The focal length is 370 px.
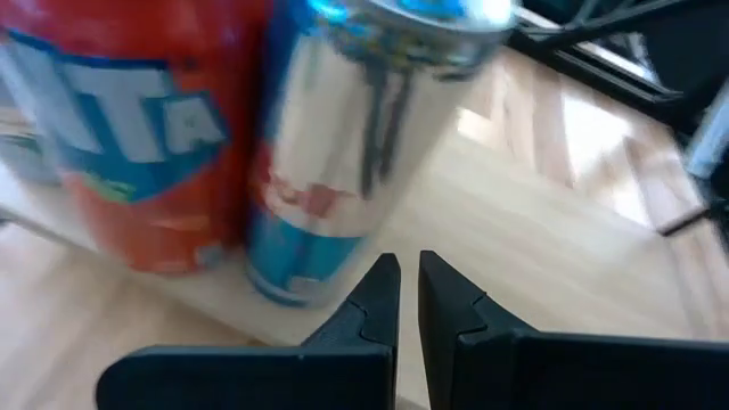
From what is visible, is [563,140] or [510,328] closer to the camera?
[510,328]

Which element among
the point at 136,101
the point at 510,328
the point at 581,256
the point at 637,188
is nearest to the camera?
the point at 510,328

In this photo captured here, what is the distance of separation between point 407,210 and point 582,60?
48.0 cm

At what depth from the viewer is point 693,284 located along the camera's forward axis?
1.094 feet

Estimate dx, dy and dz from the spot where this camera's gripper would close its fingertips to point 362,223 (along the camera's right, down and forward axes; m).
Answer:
(-0.011, -0.014, 0.008)

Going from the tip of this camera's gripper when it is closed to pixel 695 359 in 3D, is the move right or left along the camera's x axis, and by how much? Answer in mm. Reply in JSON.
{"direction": "right", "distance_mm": 21}

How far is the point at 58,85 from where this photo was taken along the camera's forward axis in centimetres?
7.9

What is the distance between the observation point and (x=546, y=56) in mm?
523

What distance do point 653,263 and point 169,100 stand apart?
0.322m

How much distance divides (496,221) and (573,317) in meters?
0.072

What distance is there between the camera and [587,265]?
0.246 m

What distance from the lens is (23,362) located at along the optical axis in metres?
0.160

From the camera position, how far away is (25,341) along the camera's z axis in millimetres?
164

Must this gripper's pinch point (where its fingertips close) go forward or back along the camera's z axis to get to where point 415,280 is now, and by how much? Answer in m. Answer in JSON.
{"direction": "back", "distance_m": 0.019}

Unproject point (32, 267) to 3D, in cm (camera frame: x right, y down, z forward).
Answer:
(-16.7, 3.0, 18.2)

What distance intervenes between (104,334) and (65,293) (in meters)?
0.030

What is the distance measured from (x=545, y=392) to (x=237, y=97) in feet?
0.312

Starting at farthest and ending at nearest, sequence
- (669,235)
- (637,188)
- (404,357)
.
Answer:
(637,188), (669,235), (404,357)

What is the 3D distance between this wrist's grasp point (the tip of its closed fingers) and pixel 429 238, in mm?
112

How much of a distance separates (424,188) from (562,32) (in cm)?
42.3

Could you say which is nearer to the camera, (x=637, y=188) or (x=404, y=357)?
(x=404, y=357)

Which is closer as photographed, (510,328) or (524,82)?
(510,328)

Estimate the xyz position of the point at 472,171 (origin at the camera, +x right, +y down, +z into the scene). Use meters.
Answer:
(0.076, -0.026, 0.265)

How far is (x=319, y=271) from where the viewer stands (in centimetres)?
14.0

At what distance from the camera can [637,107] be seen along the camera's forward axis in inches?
21.14

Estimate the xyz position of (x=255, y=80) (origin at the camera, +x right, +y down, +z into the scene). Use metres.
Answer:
(-0.031, -0.036, 0.102)

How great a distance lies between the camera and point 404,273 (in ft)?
0.298
